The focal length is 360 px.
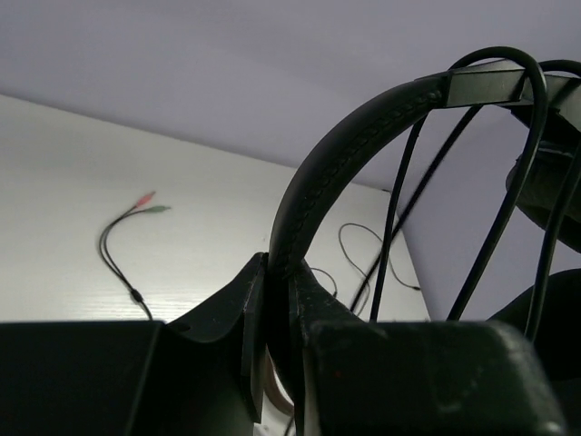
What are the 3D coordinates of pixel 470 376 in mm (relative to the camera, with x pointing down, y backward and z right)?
(13, -31, 15)

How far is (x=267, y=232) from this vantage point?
0.698 m

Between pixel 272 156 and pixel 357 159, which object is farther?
pixel 272 156

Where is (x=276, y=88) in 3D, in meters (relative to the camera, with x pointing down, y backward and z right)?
(-0.233, -0.615, -0.029)

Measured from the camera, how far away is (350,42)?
1.817 feet

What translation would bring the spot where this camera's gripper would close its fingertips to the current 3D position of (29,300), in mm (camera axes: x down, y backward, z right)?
(78, -281, -317)

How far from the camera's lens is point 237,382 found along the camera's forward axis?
6.5cm

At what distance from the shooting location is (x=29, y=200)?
1.569ft

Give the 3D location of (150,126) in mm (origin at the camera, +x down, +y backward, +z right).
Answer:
(-175, -642, -260)

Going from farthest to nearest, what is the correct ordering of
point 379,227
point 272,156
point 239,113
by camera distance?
point 379,227
point 272,156
point 239,113

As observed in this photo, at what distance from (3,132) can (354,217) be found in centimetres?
69.1

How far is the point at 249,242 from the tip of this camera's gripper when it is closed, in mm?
519

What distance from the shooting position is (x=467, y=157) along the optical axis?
0.866 metres

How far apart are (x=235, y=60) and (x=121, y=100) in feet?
0.660

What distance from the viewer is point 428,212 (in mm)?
937

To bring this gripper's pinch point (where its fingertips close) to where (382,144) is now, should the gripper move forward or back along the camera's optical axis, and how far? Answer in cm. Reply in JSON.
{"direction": "back", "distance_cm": 4.2}

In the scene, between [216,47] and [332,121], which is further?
[332,121]

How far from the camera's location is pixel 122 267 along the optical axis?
1.676ft

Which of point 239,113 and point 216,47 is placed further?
point 239,113

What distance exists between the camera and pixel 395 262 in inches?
35.33

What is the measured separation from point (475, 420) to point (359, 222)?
2.867ft

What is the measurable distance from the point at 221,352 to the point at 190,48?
0.558 meters

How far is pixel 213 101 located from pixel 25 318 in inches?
16.59

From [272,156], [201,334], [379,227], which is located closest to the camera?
[201,334]

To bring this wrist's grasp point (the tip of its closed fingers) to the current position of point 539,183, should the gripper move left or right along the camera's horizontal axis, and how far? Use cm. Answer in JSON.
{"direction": "right", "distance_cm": 9.5}

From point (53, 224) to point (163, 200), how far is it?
0.543 ft

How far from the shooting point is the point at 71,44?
0.479 m
